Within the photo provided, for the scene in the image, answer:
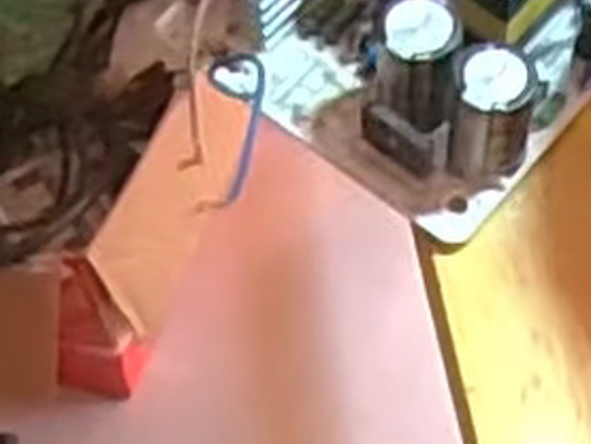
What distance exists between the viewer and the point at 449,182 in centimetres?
40.3

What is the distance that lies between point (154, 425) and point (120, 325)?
0.116 meters

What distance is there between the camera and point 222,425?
97.4 centimetres

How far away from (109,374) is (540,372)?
0.598 m

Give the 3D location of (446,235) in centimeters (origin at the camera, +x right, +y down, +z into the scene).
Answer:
(4.0, 0.4, 39.7)

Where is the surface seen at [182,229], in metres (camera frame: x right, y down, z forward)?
(-0.064, 0.004, 0.885)

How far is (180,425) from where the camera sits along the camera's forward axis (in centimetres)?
97.2

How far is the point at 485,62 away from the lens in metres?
0.373

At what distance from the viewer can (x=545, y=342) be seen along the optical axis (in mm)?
386

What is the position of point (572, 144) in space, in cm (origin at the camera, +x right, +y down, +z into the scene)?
(7.7, -2.1, 41.0)

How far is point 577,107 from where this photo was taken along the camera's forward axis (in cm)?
41.2

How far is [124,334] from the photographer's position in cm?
88.9

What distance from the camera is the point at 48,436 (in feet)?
3.137

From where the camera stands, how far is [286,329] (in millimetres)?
981
